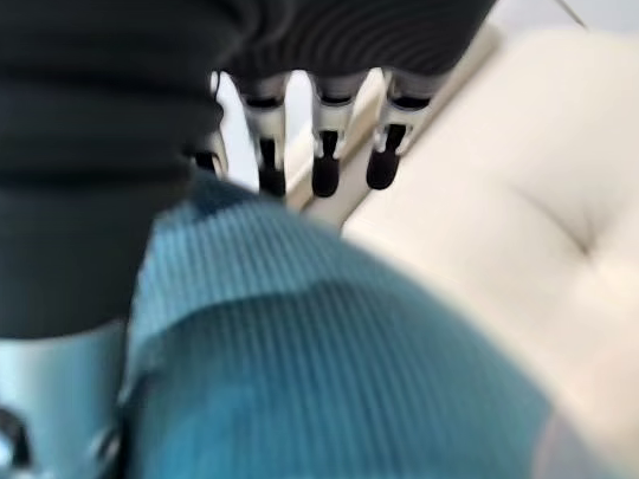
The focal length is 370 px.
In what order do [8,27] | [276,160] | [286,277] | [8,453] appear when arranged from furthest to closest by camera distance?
[276,160] > [286,277] > [8,453] > [8,27]

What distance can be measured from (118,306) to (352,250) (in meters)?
0.058

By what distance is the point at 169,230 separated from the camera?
0.096 m

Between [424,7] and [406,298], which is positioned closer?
[424,7]

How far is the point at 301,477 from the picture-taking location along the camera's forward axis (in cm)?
6.2

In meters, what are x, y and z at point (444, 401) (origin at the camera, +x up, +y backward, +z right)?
(-0.033, -0.075, 0.025)

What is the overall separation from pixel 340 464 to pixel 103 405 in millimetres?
43

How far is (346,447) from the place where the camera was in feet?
0.215

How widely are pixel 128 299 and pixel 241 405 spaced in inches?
1.12

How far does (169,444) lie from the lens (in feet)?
0.224

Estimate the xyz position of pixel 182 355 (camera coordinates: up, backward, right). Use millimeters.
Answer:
(-25, -77, -29)

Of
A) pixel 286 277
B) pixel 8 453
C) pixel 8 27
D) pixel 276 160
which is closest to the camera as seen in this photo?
pixel 8 27

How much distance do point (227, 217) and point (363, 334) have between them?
0.157 ft

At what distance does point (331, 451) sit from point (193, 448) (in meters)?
0.026

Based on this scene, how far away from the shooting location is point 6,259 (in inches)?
1.91

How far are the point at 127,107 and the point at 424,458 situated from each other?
0.074 metres

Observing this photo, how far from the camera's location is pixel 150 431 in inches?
2.79

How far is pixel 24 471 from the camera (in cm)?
6.0

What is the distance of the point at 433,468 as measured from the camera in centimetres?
6.7

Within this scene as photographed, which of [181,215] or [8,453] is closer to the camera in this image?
[8,453]

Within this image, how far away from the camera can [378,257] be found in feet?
0.336

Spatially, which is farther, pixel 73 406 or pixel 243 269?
pixel 243 269

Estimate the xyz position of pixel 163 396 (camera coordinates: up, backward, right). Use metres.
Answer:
(-0.032, -0.073, -0.031)
